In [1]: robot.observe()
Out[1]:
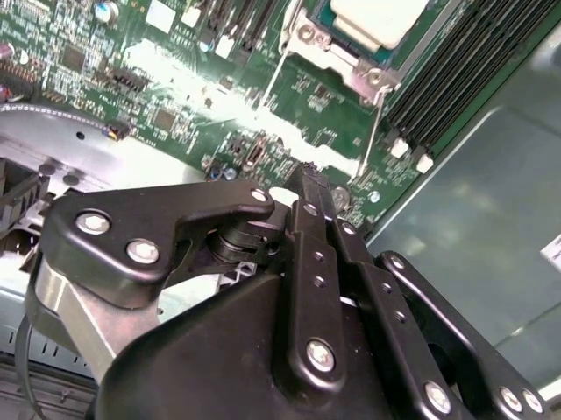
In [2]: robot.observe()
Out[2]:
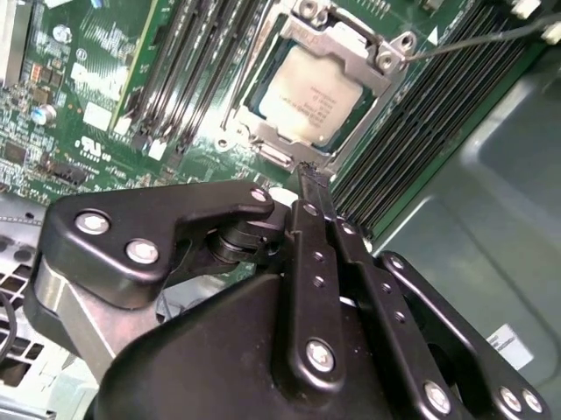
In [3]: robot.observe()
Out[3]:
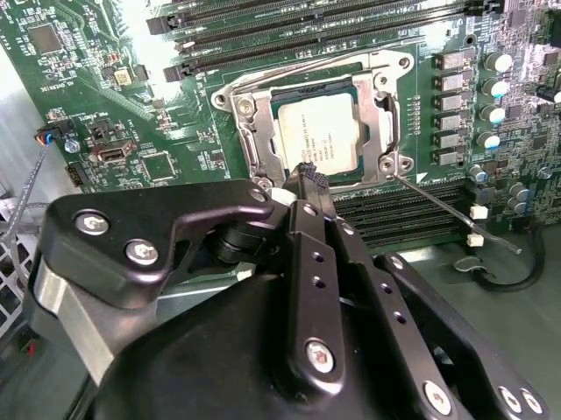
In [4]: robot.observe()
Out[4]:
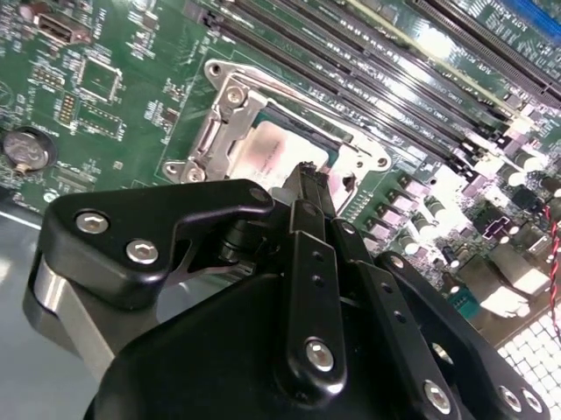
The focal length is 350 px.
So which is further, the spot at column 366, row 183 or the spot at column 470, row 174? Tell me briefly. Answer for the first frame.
Farther: the spot at column 366, row 183

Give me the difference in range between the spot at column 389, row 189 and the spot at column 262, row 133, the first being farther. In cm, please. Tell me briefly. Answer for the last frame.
Around 2.5 cm, I think.

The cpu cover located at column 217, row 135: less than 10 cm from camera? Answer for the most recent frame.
No.

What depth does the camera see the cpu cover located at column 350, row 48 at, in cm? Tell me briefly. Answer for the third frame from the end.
About 15.9 cm.

